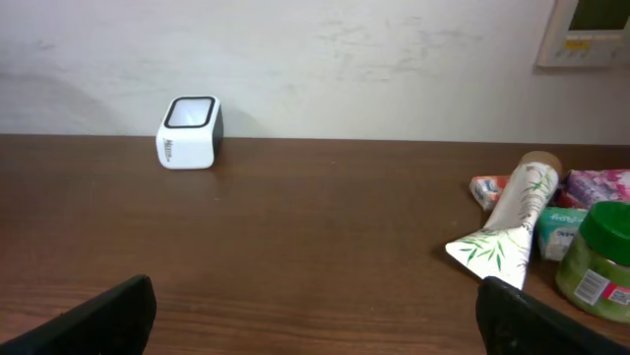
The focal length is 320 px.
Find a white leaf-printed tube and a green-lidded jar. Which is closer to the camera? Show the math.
White leaf-printed tube: pixel (507, 224), depth ≈ 34.7 cm
Green-lidded jar: pixel (598, 261), depth ≈ 26.0 cm
Depths: 26.0 < 34.7
Answer: green-lidded jar
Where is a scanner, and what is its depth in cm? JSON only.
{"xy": [189, 132], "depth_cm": 50.7}
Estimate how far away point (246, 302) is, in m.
0.300
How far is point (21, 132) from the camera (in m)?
0.677
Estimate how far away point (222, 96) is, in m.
0.612
